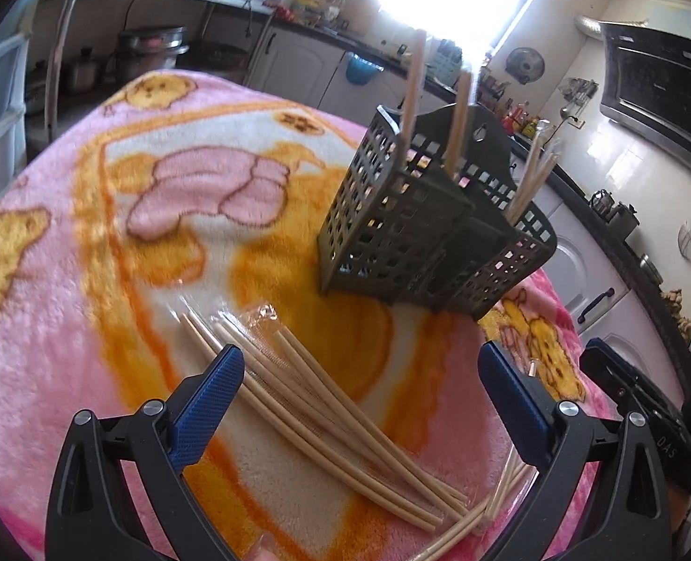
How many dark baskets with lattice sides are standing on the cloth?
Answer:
Just one
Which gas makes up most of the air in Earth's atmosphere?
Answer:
Nitrogen makes up most of Earth's atmosphere.
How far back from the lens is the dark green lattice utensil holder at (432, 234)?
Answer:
180 mm
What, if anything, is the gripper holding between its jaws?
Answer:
The gripper's jaws are open and it is not holding anything.
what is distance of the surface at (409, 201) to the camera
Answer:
158 mm
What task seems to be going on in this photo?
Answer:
Putting chopsticks into a holder
